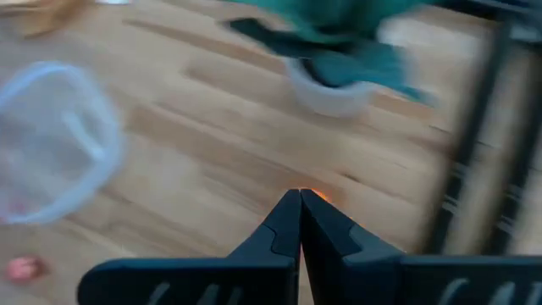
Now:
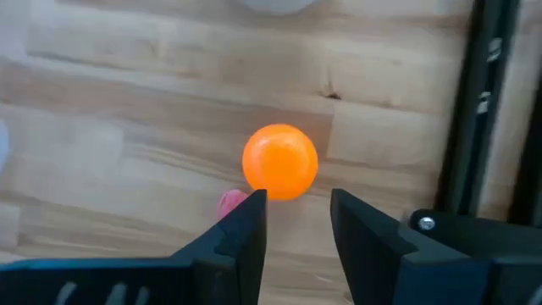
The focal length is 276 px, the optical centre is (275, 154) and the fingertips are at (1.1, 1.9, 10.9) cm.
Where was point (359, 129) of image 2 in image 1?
[364, 203]
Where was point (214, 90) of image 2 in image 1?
[270, 154]
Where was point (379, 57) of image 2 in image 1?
[386, 158]
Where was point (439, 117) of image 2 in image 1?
[424, 209]
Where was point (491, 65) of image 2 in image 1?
[453, 178]
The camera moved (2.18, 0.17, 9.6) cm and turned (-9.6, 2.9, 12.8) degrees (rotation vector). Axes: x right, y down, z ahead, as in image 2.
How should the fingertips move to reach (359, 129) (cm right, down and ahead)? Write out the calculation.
Same point in image 1: (364, 203)
Lens distortion: small
Without the rotation = (364, 203) rotated by (9.6, -2.9, -12.8) degrees = (351, 137)
Shift in x = 351 - 359 = -8 px, too small to triangulate
Depth by eye ~ 21.2 cm
Right of the camera = (x - centre x) * depth / focal length = (359 - 275) * 21.2 / 276 = 6.5 cm
Down from the camera = (y - centre y) * depth / focal length = (129 - 154) * 21.2 / 276 = -1.9 cm
Offset = (right, down, depth) - fingertips = (6.5, -1.9, 21.2) - (1.1, 1.9, 10.9) = (5.4, -3.8, 10.3) cm
Would the fingertips close on that exact spot? no
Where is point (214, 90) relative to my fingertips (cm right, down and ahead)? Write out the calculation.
Same point in image 1: (270, 154)
Lens distortion: small
Without the rotation = (270, 154) rotated by (9.6, -2.9, -12.8) degrees = (251, 110)
Shift in x = 251 - 214 = 37 px
Pixels from centre = 251 - 275 = -24 px
Depth = (focal length * move right - pixels from centre * move ahead) / shift = (276 * 2.18 - (-24) * 9.6) / 37 = (601.68 - (-230.4)) / 37 = 832.08 / 37 = 22.5 cm
Right of the camera = (x - centre x) * depth / focal length = (214 - 275) * 22.5 / 276 = -5.0 cm
Down from the camera = (y - centre y) * depth / focal length = (90 - 154) * 22.5 / 276 = -5.2 cm
Offset = (right, down, depth) - fingertips = (-5.0, -5.2, 22.5) - (1.1, 1.9, 10.9) = (-6.1, -7.1, 11.6) cm
Would the fingertips close on that exact spot? no
